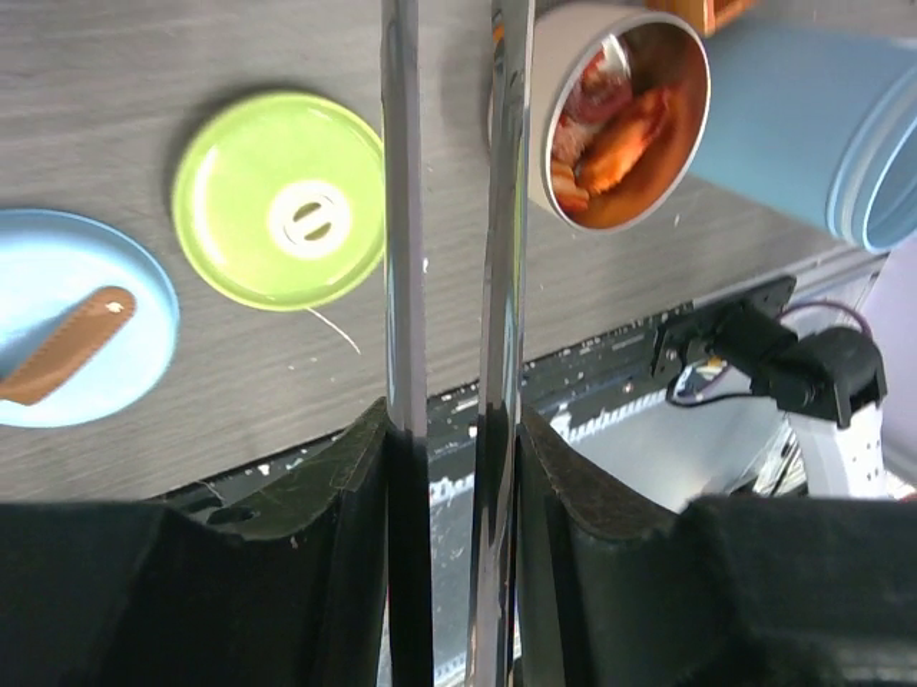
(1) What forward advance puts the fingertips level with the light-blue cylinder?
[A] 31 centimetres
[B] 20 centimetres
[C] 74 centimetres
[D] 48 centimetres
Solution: [B]
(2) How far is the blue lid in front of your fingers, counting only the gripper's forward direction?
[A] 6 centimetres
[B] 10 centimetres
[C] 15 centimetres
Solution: [B]
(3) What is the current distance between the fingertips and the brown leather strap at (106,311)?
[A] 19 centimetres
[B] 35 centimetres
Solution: [A]
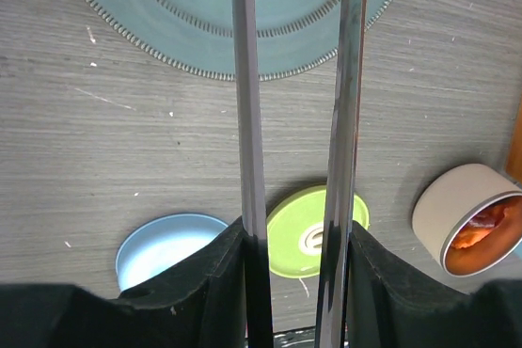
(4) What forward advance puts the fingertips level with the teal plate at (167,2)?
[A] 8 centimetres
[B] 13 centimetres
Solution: [B]
